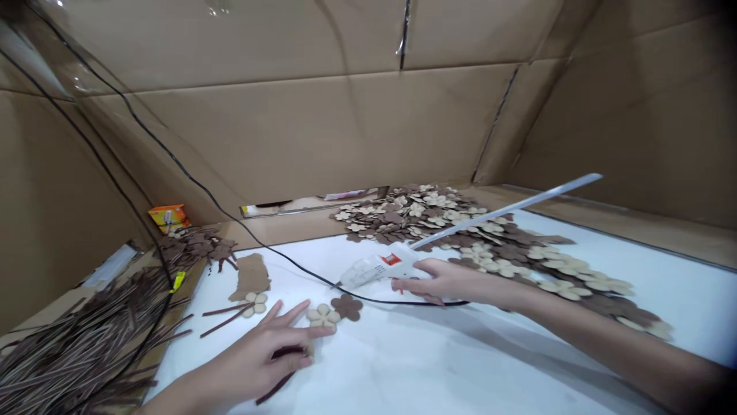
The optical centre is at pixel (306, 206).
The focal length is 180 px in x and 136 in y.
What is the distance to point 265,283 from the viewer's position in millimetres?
332

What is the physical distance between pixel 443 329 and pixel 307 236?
0.307m

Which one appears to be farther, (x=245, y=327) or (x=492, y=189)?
(x=492, y=189)

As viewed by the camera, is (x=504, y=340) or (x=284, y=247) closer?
(x=504, y=340)

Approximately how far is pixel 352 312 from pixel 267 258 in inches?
8.32

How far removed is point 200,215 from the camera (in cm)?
55.8

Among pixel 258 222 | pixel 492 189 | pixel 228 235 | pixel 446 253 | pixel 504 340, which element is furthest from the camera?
pixel 492 189

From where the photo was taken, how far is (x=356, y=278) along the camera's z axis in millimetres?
248

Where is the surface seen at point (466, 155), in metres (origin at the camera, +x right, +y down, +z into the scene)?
(0.505, -0.216, 0.575)

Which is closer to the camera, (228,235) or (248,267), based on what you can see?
(248,267)

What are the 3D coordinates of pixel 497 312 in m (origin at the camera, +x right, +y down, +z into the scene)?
(0.252, 0.186, 0.241)

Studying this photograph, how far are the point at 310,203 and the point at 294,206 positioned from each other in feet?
0.194

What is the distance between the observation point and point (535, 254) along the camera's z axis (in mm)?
310

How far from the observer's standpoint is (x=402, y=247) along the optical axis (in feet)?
0.746

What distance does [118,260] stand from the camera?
44.0 centimetres

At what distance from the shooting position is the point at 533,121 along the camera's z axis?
1.789ft

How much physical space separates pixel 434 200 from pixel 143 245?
2.550 ft

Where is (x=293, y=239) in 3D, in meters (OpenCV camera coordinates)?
(-0.035, 0.110, 0.463)

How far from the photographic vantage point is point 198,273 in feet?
1.227

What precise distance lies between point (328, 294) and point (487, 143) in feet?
2.421

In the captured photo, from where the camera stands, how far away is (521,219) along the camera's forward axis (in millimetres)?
436

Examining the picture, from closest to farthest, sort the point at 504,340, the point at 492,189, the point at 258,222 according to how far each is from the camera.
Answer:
the point at 504,340
the point at 258,222
the point at 492,189

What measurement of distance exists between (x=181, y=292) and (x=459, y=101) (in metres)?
0.871
